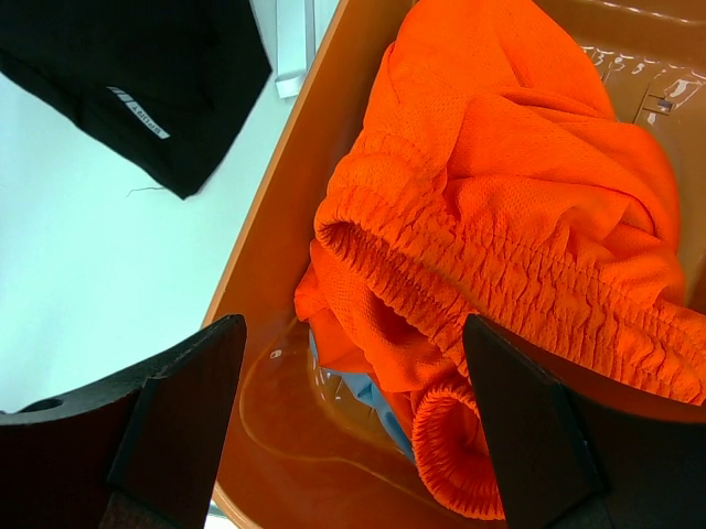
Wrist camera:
Side offset from my fingertips to the light blue shorts at x=386, y=413 (centimetres)? Roughly is fine. Number only. Count right as positive. 2
How far apart are the jaw tips and the orange shorts at x=519, y=187 (centimetres)? Roughly is fine. Number only. 9
Approach-axis distance from fingertips to the light blue shorts at x=386, y=413, please. In centimetres, please. Roughly is fine. Number only. 3
